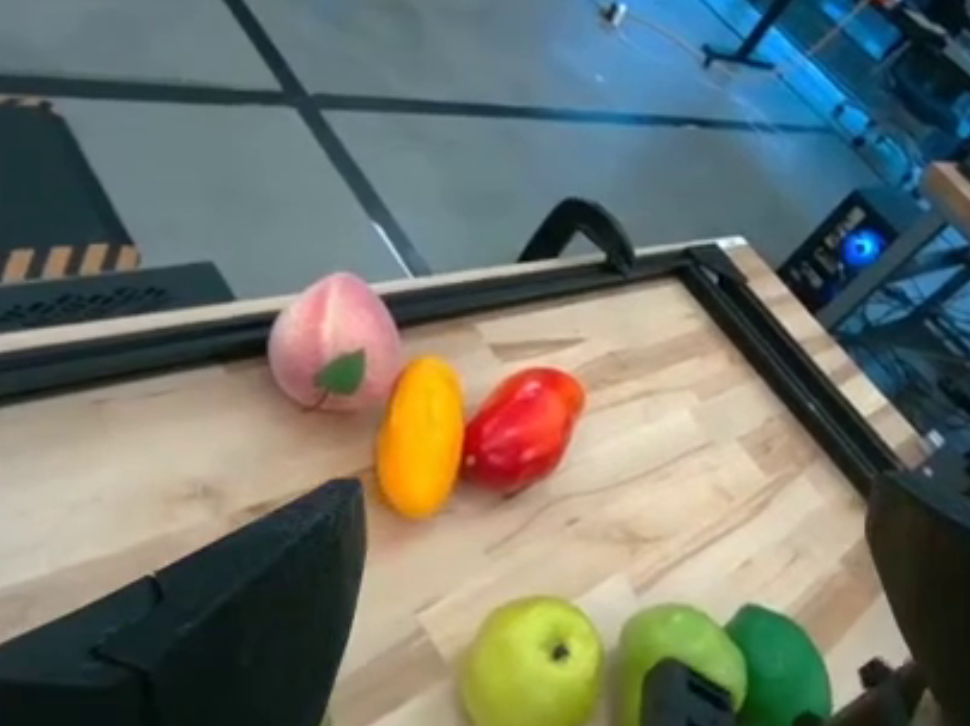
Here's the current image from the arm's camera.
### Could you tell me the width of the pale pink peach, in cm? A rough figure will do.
7

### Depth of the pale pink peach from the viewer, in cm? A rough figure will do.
45

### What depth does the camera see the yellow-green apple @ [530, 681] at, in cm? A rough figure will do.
38

